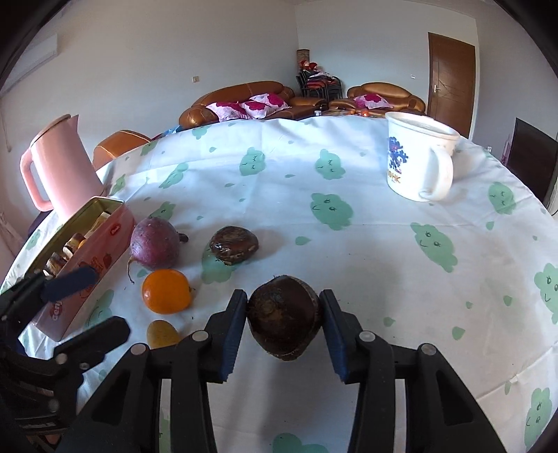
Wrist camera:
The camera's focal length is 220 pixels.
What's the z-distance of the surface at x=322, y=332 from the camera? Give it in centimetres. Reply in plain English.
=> Along the camera's viewing axis, the surface at x=322, y=332 is 13.0 centimetres out.
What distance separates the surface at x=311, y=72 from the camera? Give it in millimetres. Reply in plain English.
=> The surface at x=311, y=72 has a depth from the camera of 3045 millimetres.
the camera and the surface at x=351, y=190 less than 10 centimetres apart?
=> No.
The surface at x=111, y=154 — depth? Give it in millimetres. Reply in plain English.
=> The depth of the surface at x=111, y=154 is 955 millimetres.
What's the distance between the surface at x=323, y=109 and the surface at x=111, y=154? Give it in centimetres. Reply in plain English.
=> The distance separating the surface at x=323, y=109 and the surface at x=111, y=154 is roughly 301.9 centimetres.
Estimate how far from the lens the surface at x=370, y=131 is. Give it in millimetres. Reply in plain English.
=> The depth of the surface at x=370, y=131 is 296 millimetres.
